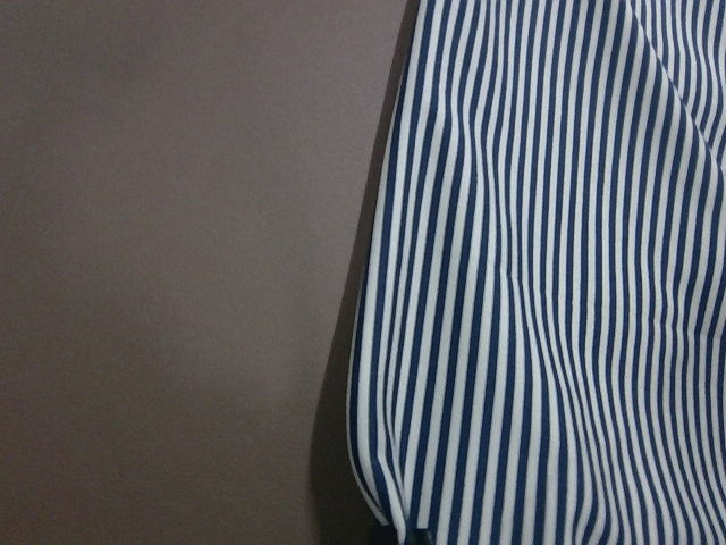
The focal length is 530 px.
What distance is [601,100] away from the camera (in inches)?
9.10

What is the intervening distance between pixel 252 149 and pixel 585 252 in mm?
136

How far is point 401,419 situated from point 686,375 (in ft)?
0.418

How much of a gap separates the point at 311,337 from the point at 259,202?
48mm

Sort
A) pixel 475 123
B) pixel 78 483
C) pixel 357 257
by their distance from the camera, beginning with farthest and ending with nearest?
1. pixel 475 123
2. pixel 357 257
3. pixel 78 483

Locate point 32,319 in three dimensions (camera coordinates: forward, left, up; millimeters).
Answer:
(150, 94, -13)

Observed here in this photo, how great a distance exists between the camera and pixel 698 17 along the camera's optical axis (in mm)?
264

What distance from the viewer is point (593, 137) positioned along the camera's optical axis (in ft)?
0.745

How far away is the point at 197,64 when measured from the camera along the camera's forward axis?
0.587ft

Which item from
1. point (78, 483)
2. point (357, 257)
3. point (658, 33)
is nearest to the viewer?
point (78, 483)

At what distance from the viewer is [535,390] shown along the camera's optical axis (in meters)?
0.181

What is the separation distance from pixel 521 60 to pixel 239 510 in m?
0.203

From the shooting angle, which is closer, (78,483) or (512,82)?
(78,483)

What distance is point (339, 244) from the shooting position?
7.19 inches

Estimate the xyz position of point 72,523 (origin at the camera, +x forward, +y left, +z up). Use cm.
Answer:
(14.3, 8.0, -6.8)

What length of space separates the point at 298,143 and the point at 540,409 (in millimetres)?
124

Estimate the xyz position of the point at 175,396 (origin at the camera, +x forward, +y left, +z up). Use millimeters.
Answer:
(158, 56, -36)

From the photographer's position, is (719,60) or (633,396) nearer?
(633,396)

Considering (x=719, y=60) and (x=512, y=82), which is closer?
(x=512, y=82)

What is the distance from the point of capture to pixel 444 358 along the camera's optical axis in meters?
0.178

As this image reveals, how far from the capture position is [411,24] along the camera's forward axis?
0.687ft

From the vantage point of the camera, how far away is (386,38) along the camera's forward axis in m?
0.205

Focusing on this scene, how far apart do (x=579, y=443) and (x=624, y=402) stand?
0.031 m
